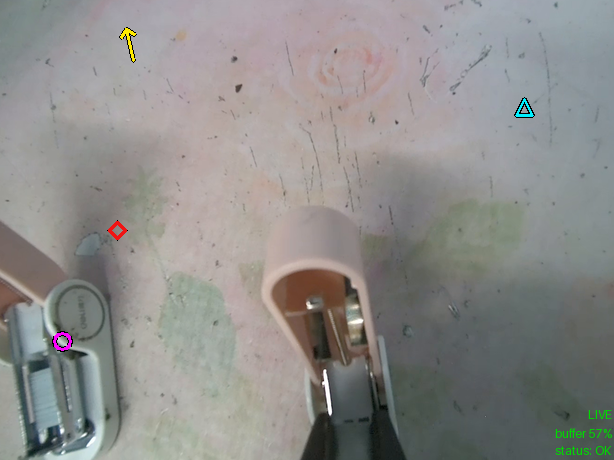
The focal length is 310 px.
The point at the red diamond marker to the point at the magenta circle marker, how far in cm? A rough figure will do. 5
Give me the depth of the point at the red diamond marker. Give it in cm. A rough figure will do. 16
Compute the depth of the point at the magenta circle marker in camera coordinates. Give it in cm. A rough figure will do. 13
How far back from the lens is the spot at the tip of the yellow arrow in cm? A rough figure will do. 18
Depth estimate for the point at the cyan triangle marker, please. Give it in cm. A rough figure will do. 13
